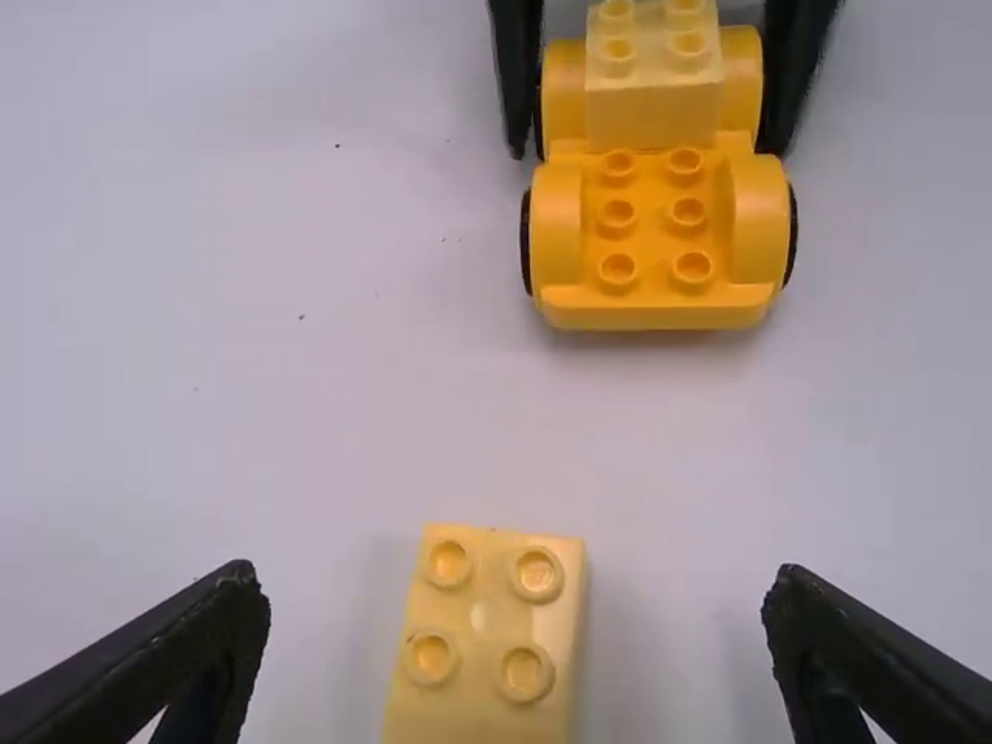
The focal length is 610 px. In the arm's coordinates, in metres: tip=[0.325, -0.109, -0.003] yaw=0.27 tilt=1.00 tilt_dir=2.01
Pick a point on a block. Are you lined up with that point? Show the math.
Block: pixel (487, 659)
Going straight down, the gripper lands at: (532, 612)
Gap right in the picture ≈ -0.008 m
Gap up in the picture ≈ -0.008 m
Picture right, in the arm's axes = (cos(yaw), sin(yaw)) = (cos(0.27), sin(0.27)) = (0.964, 0.267)
Picture up, in the arm's axes = (-sin(yaw), cos(yaw)) = (-0.267, 0.964)
Move = gap right · picture right + gap up · picture up = -0.008 · (0.964, 0.267) + (-0.008) · (-0.267, 0.964) = (-0.006, -0.010) m
Goal = tip + move = (0.325, -0.109) + (-0.006, -0.010) = (0.319, -0.119) m
Distance to move = √((-0.006)² + (-0.010)²) = 0.012 m
Lined up (within 0.02 m)? 0.012 < 0.02, so yes
